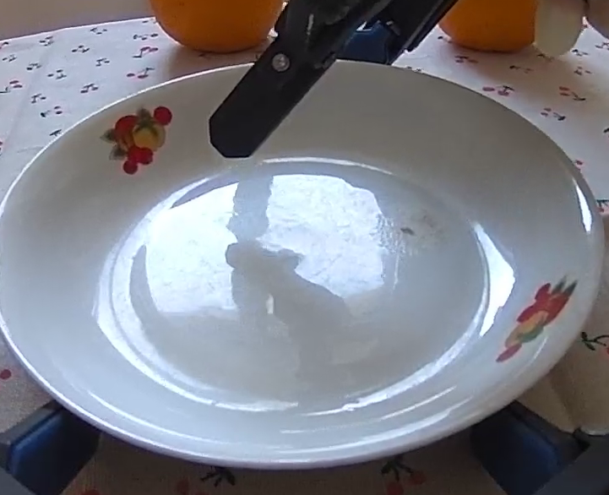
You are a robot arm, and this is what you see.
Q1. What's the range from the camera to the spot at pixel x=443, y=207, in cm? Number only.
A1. 20.4

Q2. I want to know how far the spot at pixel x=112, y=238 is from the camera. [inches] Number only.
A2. 7.6

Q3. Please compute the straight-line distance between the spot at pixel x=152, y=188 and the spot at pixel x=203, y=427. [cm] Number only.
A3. 10.1

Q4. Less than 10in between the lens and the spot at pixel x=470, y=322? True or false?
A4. true

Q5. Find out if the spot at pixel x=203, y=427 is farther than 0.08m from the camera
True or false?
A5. true

